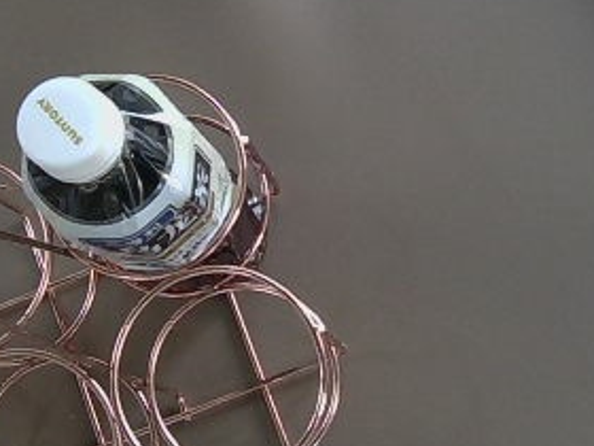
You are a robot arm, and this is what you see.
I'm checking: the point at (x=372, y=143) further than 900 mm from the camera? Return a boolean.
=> false
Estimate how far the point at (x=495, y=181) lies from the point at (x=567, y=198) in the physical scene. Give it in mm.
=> Approximately 36 mm.
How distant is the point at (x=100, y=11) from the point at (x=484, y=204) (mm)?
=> 234 mm or so.
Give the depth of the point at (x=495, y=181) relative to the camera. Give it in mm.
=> Roughly 500 mm from the viewpoint.
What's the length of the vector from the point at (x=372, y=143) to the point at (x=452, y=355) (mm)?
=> Close to 116 mm.
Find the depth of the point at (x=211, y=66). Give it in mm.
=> Estimated at 530 mm.
